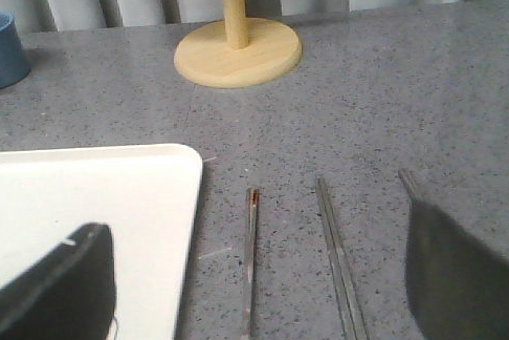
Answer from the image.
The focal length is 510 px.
Q1. What's the straight-line gap from fingertip to the tray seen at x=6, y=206? Report lengths in metres. Roughly is fine. Just the number.
A1. 0.37

